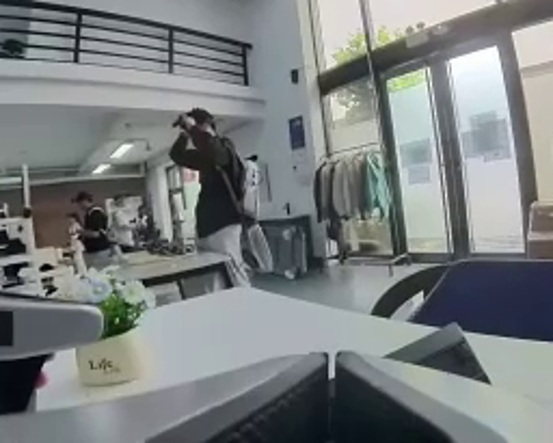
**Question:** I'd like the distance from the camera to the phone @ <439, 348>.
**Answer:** About 0.29 meters

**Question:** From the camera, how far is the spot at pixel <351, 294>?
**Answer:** About 3.10 meters

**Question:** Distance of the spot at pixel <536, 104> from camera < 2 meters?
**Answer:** No

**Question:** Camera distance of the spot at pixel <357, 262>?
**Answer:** About 4.25 meters

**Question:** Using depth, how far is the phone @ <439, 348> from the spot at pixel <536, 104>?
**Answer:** About 3.37 meters

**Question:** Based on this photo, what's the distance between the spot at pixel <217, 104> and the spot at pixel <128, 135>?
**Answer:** About 1.71 meters

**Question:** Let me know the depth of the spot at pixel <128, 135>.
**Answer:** About 5.16 meters

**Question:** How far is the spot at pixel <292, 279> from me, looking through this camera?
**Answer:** About 4.01 meters

